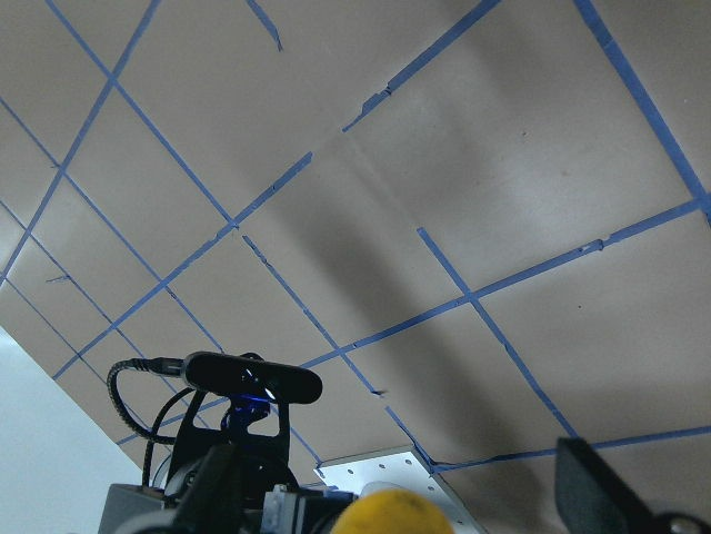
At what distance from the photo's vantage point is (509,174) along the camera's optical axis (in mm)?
498

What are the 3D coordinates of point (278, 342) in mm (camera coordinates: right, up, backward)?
(-131, -123, -809)

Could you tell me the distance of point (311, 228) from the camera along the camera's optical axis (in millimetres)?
648

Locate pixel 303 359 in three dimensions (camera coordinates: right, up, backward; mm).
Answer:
(-90, -150, -802)

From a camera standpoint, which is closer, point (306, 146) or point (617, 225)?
point (617, 225)

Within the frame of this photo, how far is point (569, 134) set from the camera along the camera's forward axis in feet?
1.495

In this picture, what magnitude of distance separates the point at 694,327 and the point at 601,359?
10.0cm

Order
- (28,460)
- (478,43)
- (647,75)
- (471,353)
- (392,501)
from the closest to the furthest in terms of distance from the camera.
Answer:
(392,501), (647,75), (478,43), (471,353), (28,460)

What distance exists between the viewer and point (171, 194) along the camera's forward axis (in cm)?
73.5

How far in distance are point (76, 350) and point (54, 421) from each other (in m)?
0.317

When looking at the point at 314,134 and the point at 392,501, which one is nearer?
the point at 392,501

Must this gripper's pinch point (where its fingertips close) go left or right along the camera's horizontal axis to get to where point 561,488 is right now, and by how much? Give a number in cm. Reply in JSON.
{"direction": "right", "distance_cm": 4.4}

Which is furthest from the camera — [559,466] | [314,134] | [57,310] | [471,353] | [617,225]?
[57,310]

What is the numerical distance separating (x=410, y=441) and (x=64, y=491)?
102.9 cm

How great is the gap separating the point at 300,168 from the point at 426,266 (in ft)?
0.615

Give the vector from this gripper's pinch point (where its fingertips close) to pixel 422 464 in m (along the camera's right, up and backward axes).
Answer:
(0.084, -0.250, -0.635)

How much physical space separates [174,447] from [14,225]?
0.898 metres

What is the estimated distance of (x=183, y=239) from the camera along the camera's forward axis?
77.8 cm

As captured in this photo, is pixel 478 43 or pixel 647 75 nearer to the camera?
pixel 647 75

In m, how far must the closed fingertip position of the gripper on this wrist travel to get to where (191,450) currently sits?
0.195

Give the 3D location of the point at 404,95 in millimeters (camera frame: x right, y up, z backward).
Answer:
(42, 165, -503)

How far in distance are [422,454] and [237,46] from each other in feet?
2.052

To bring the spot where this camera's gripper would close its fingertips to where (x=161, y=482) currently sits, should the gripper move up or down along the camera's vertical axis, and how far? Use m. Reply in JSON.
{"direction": "down", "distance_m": 0.085}

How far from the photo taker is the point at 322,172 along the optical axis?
59.6 centimetres

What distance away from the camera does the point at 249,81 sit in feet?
1.882

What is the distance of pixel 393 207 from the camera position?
0.577m

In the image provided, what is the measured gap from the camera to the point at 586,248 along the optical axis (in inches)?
19.86
